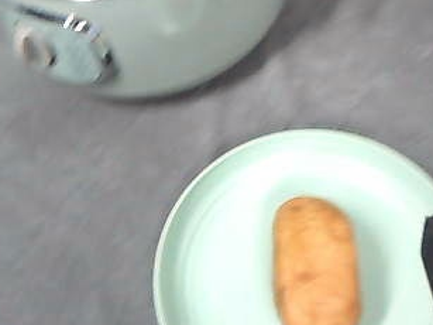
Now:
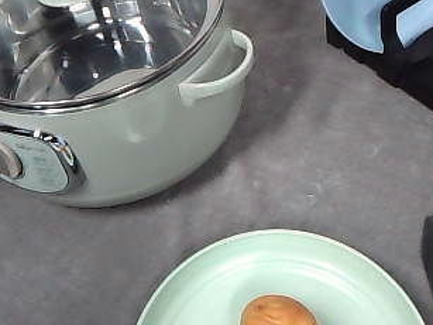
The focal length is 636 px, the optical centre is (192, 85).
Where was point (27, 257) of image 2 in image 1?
[60, 145]
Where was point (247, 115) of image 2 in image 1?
[291, 8]
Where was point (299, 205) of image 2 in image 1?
[341, 106]
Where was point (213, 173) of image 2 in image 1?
[251, 68]
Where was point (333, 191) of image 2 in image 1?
[378, 92]
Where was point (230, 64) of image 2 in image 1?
out of view
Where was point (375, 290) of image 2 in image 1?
[416, 197]
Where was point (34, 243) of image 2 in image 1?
[67, 131]
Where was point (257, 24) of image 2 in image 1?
out of view
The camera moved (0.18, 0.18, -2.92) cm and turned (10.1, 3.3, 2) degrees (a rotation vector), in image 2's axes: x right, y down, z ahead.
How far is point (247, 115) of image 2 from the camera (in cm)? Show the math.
In image 1: (291, 8)
Lens distortion: small
Corrected for the turn = (291, 8) rotated by (-10.1, -3.3, -2) degrees = (252, 118)
Parallax in x = 252 - 247 = 5 px, too small to triangulate
Depth: about 60.9 cm
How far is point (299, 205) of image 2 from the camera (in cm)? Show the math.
In image 1: (341, 106)
Lens distortion: small
Corrected for the turn = (341, 106) rotated by (-10.1, -3.3, -2) degrees = (308, 214)
Parallax in x = 308 - 299 = 9 px, too small to triangulate
Depth: about 52.7 cm
